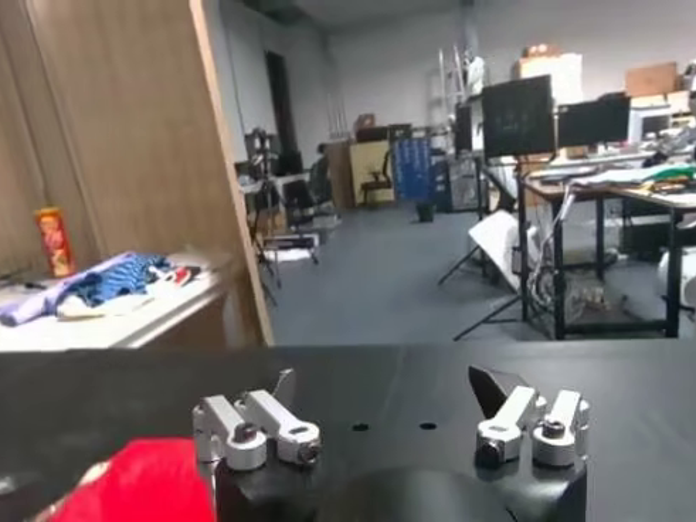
Find the depth of pixel (47, 202). 6.0 feet.
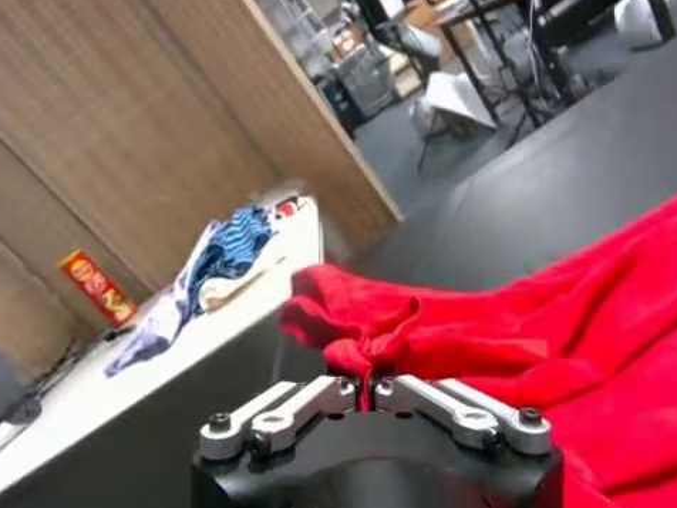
Find the depth of pixel (224, 286). 2.4 feet.
